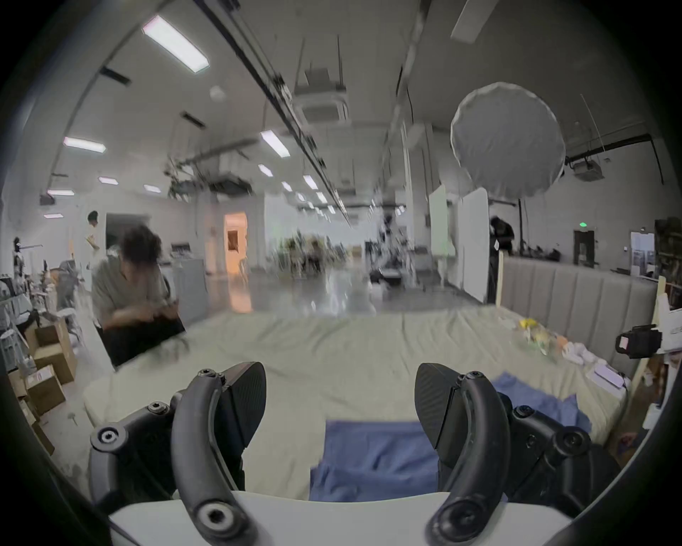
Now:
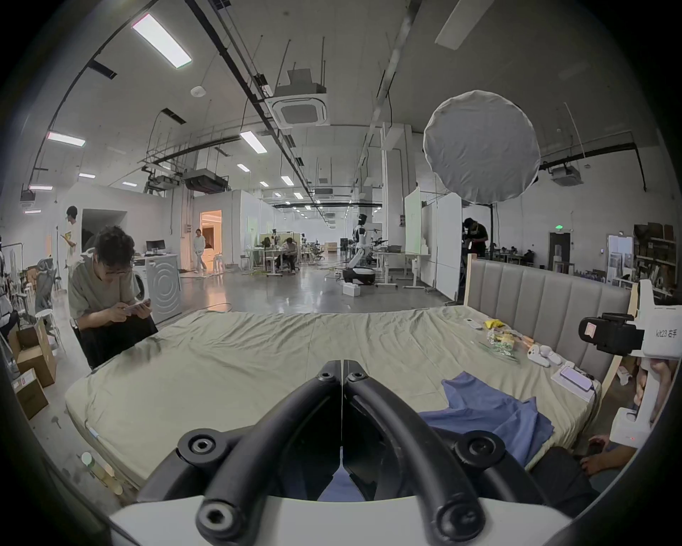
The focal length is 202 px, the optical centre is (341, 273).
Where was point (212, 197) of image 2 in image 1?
[236, 200]
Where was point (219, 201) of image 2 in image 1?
[243, 205]
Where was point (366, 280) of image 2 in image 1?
[393, 283]
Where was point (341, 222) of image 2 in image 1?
[364, 224]
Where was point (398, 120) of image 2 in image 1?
[418, 117]
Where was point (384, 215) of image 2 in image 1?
[409, 216]
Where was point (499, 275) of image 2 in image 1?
[532, 272]
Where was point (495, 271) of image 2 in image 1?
[528, 269]
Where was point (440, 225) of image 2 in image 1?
[467, 224]
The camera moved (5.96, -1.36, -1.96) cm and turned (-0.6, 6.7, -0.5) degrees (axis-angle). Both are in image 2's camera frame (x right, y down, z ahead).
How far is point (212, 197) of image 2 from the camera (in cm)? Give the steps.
Match in image 1: (236, 200)
Lens distortion: too large to triangulate
Depth ≈ 634.8 cm
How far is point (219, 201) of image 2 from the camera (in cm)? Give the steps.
Match in image 1: (243, 205)
Lens distortion: too large to triangulate
Depth ≈ 640.3 cm
